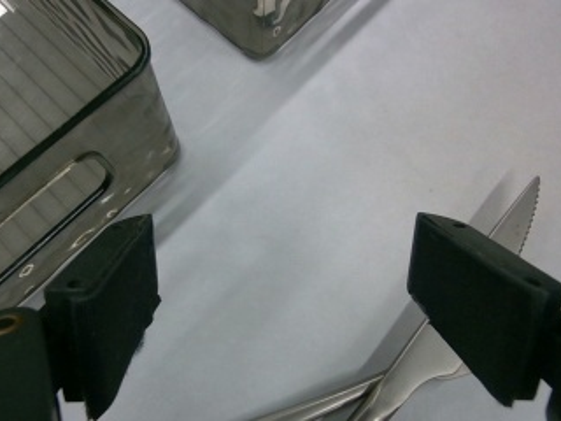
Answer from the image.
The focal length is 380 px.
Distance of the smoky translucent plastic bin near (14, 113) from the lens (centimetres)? 17.9
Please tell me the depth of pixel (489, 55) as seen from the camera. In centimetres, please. 21.2
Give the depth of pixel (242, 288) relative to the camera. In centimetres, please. 17.0
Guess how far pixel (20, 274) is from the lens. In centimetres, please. 13.8
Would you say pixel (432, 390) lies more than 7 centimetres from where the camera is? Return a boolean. True
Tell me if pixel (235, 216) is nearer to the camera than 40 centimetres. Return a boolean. True
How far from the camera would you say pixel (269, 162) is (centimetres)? 18.6
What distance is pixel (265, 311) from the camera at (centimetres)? 16.8
